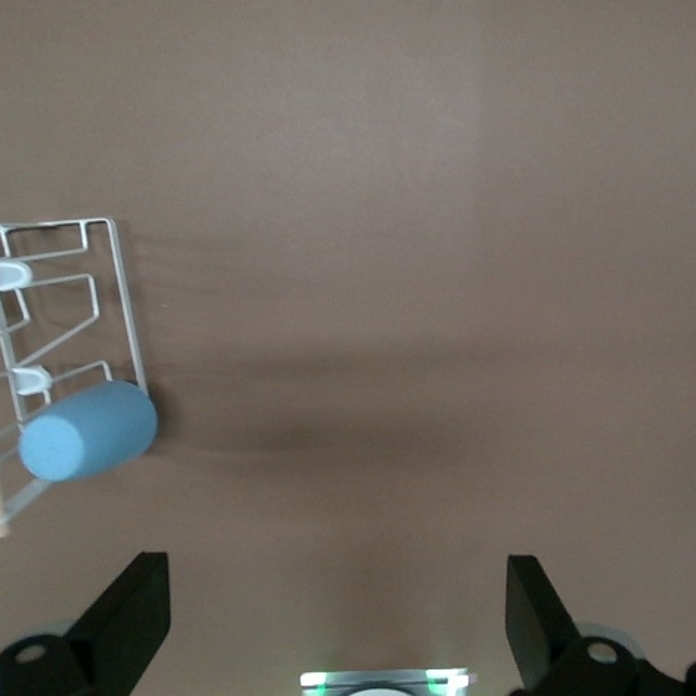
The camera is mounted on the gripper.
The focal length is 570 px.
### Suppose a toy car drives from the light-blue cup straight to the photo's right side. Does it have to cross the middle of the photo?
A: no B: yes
B

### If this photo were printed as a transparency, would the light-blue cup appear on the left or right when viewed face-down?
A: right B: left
A

